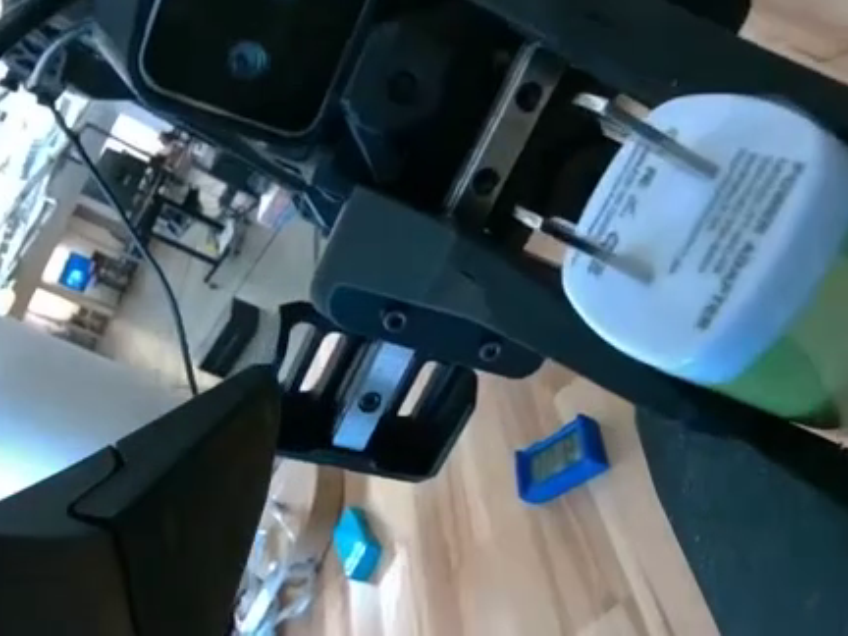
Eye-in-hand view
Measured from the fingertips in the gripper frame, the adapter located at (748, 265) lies 21 mm to the right, 37 mm up and 41 mm back.
